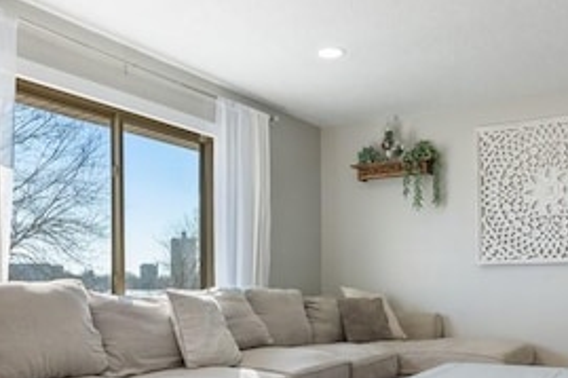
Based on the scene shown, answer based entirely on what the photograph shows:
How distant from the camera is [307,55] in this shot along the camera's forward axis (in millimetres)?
3914

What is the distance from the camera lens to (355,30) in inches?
138

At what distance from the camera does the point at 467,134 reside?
4.96 metres

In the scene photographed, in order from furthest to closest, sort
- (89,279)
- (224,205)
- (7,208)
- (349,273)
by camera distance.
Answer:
1. (349,273)
2. (224,205)
3. (89,279)
4. (7,208)

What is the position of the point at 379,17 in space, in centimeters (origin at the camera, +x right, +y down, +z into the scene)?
(51, -89, 335)

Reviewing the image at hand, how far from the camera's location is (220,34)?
3603mm

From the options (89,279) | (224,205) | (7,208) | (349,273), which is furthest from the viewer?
(349,273)

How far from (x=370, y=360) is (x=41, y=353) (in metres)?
2.00

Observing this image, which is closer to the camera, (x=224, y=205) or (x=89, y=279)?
(x=89, y=279)

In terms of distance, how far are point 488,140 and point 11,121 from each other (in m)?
3.39

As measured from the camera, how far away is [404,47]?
12.3ft

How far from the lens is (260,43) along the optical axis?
3.72 meters

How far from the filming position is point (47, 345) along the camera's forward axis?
2.57 meters

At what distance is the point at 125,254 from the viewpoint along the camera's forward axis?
377 cm

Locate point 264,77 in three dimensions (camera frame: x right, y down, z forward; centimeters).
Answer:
(-12, -74, 434)

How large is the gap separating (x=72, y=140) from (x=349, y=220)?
8.63 ft

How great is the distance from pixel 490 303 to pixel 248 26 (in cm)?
280

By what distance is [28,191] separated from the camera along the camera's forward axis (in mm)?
3310

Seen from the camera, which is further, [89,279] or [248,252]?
[248,252]

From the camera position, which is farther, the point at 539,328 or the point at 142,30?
the point at 539,328

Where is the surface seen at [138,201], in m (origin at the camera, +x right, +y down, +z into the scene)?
(-0.91, 0.10, 3.95)

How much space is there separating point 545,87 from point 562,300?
157 centimetres

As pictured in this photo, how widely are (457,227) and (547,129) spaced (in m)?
1.00
